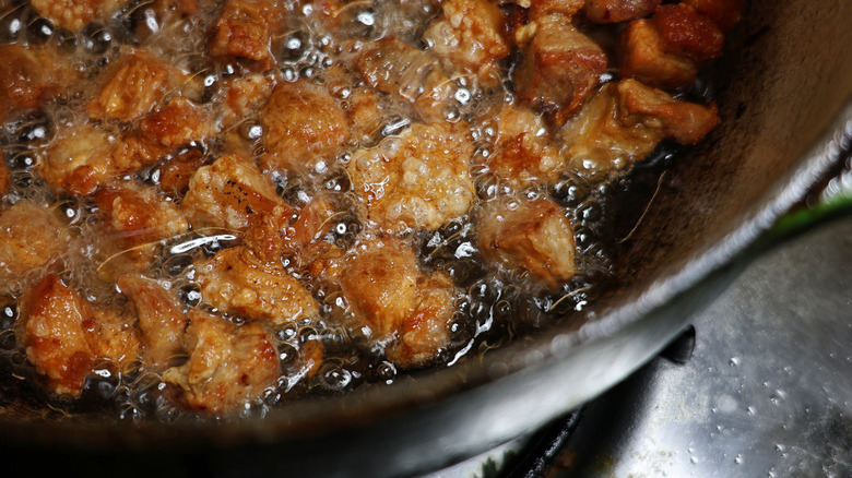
> what is distance of the dark browned pork piece near (71, 336) to the camera
Relative to the camera, the dark browned pork piece near (71, 336) sits at a depth of 10.8 inches.
> Work out how far the fried pork piece near (630, 127) is from the camera's viewpoint.
The depth at the fried pork piece near (630, 127) is 11.4 inches.
> Tell me the distance between the fried pork piece near (630, 127) and the dark browned pork piece near (71, 336).
The direct distance between the fried pork piece near (630, 127) and the dark browned pork piece near (71, 336) works out to 6.2 inches.
> What's the as-the-crow-flies distance from point (450, 136) to point (451, 309)?
The distance separating point (450, 136) and point (451, 309) is roughly 2.0 inches.
> Tell me how far into the scene point (451, 309) sits, measured from the camera.
In camera coordinates, point (451, 309) has a depth of 11.1 inches.
> Camera distance of point (450, 136)?
In this image, the depth of point (450, 136) is roughly 11.8 inches.
> Determine the distance from point (308, 254) to point (371, 178).
The distance of point (308, 254) from point (371, 178) is about 1.1 inches.
